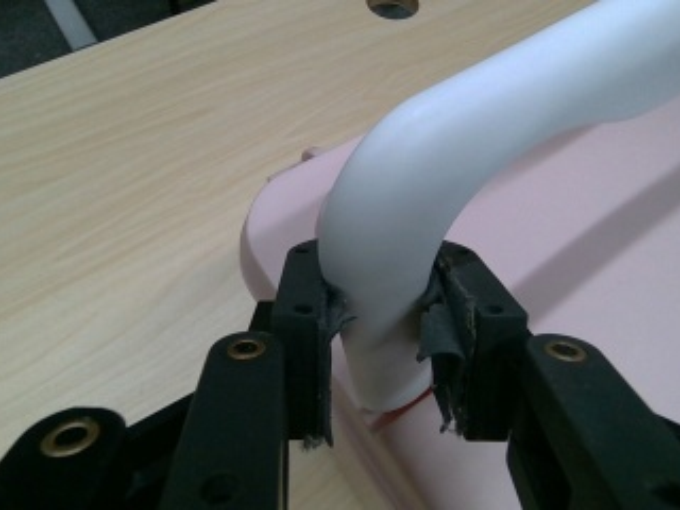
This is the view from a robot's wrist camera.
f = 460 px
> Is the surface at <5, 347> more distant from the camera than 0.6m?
no
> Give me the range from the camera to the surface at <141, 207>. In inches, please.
about 12.2in
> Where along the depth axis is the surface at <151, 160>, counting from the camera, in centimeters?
about 32.9cm
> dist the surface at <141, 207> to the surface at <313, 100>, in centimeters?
about 15.5cm
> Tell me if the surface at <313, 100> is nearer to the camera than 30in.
yes
